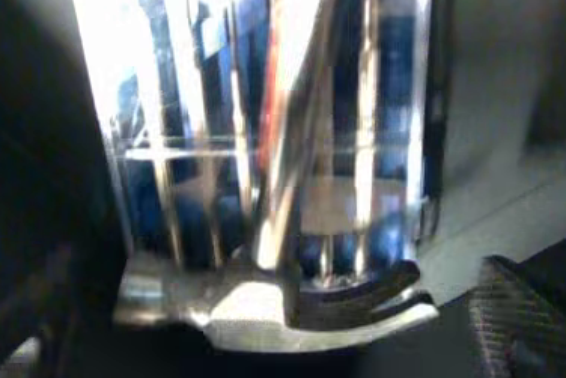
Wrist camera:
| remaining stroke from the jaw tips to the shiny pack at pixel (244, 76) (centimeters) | 3.1 |
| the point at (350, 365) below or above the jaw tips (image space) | below |
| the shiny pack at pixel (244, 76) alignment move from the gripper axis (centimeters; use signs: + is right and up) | -0.6, 3.4 |
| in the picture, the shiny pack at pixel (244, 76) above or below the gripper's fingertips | above |
